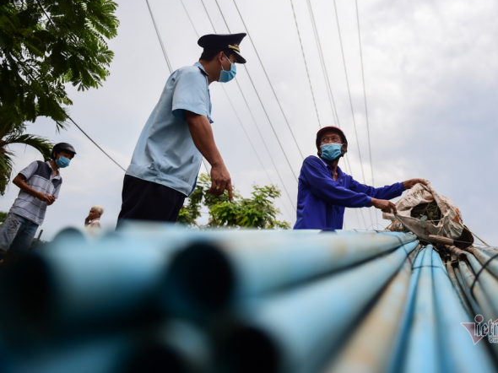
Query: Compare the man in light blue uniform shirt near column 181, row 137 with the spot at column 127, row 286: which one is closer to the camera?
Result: the spot at column 127, row 286
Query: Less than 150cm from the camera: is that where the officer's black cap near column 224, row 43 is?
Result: no
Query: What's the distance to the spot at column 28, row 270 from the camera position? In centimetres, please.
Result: 82.6cm from the camera.
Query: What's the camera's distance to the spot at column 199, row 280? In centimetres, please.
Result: Depth: 87.4cm.
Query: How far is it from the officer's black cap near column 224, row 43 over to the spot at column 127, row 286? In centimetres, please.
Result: The distance is about 185.6cm.
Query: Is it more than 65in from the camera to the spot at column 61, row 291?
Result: no
